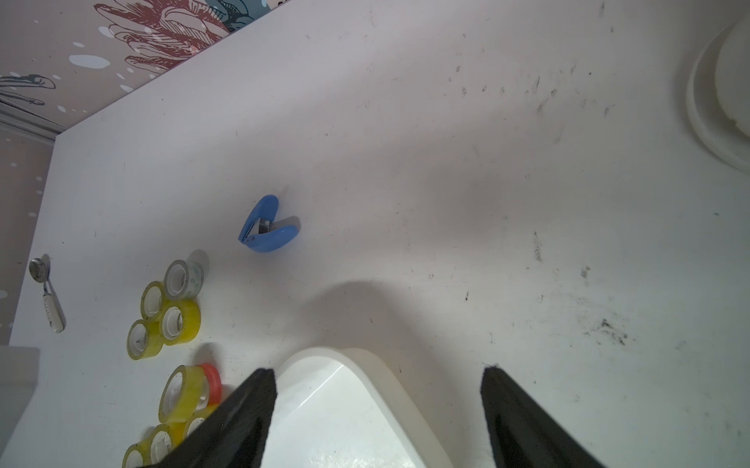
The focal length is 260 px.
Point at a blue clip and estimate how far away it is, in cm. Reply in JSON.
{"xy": [264, 239], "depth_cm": 27.7}
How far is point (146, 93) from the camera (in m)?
0.469
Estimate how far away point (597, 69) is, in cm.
21.2
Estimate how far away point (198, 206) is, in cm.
35.8
